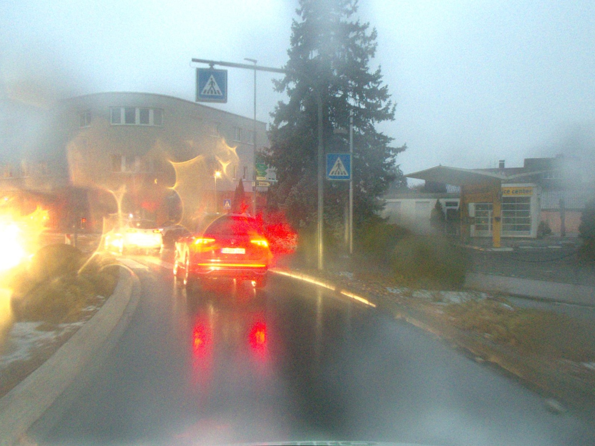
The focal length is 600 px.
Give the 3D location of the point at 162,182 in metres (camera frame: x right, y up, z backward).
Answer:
(-10.10, 2.88, -44.85)

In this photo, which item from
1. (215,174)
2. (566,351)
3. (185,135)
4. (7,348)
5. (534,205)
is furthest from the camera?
(215,174)

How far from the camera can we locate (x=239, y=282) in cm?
1241

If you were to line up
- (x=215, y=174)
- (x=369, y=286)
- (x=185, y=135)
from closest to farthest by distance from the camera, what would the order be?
(x=369, y=286), (x=185, y=135), (x=215, y=174)

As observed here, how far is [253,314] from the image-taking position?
41.0ft

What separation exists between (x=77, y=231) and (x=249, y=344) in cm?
1155

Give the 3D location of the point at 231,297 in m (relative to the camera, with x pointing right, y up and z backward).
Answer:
(-1.36, -1.47, -12.41)

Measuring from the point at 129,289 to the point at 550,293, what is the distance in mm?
9386

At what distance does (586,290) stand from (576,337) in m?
7.90

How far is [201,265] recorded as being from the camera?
1231 cm

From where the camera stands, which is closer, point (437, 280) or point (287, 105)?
point (437, 280)

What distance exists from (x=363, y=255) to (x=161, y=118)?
2871 cm

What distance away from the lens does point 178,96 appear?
48035mm

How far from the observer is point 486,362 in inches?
271

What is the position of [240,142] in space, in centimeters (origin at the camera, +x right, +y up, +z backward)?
(-559, 751, -5839)

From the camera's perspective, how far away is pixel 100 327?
26.0 feet

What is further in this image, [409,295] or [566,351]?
[409,295]

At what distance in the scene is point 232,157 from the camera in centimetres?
5672

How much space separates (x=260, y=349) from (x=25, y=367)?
7.06 metres

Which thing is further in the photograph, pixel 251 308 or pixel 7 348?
pixel 251 308

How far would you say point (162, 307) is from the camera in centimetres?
1037

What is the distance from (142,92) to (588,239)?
34188 millimetres

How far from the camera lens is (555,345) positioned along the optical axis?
22.6ft
